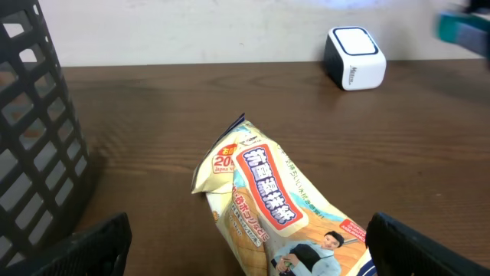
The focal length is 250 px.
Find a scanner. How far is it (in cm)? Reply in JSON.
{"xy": [354, 57], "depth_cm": 44.5}
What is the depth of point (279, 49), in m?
0.569
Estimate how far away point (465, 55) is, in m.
0.610
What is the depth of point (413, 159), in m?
0.330
